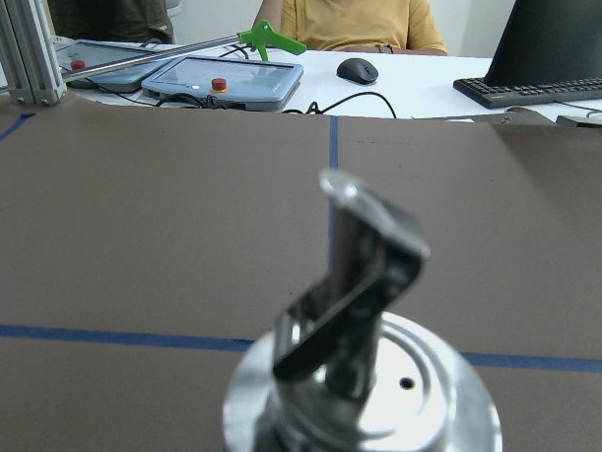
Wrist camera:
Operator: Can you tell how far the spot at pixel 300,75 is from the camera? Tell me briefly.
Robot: Looking through the camera, the spot at pixel 300,75 is about 989mm away.
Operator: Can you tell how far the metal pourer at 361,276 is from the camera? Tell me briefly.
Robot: Looking through the camera, the metal pourer at 361,276 is about 160mm away.
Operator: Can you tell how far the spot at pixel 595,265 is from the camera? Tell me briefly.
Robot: Looking through the camera, the spot at pixel 595,265 is about 391mm away.
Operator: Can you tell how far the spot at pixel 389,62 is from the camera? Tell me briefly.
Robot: Looking through the camera, the spot at pixel 389,62 is about 1177mm away.
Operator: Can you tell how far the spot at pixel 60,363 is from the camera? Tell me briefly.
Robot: Looking through the camera, the spot at pixel 60,363 is about 290mm away.
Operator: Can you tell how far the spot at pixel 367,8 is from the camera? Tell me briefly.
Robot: Looking through the camera, the spot at pixel 367,8 is about 1397mm away.
